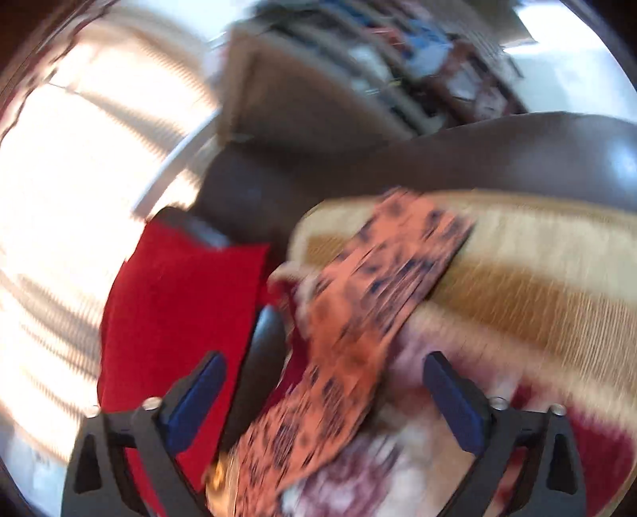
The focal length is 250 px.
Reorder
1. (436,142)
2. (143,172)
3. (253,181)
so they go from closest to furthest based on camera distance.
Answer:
1. (436,142)
2. (253,181)
3. (143,172)

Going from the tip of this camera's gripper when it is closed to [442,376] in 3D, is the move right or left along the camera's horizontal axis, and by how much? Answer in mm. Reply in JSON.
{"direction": "right", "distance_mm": 52}

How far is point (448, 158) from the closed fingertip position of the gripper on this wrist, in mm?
299

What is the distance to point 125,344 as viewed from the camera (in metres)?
0.53

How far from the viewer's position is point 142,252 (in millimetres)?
515

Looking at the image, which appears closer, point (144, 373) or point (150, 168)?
point (144, 373)

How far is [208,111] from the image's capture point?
73.7cm

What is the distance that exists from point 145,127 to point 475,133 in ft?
3.63

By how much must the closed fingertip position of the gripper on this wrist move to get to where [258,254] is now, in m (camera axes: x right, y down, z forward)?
(-0.131, -0.090, 0.355)

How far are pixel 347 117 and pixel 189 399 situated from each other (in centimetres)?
52.1

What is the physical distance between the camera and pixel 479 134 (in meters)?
0.23

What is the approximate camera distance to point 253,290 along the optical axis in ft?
1.57

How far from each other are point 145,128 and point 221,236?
0.72 meters

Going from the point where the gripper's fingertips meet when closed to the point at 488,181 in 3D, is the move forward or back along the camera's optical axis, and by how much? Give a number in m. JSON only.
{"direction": "forward", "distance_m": 0.069}

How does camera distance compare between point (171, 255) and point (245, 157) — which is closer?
point (171, 255)

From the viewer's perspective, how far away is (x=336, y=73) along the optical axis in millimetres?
328

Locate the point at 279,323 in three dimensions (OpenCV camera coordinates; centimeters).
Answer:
(-8.7, 8.5, 47.9)

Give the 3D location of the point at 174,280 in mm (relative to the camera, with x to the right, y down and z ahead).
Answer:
(-338, -2, 489)

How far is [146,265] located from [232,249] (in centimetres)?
24.9

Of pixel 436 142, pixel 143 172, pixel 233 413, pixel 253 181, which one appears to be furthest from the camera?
pixel 143 172

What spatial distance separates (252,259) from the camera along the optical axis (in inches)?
19.03

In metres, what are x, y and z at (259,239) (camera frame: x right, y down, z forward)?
(-0.141, -0.093, 0.527)

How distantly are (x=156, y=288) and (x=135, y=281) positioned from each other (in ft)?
0.29

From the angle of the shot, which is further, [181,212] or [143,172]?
[143,172]

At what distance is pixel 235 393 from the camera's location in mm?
468

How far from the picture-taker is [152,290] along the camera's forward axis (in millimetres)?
500

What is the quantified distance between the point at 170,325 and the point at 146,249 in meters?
0.21
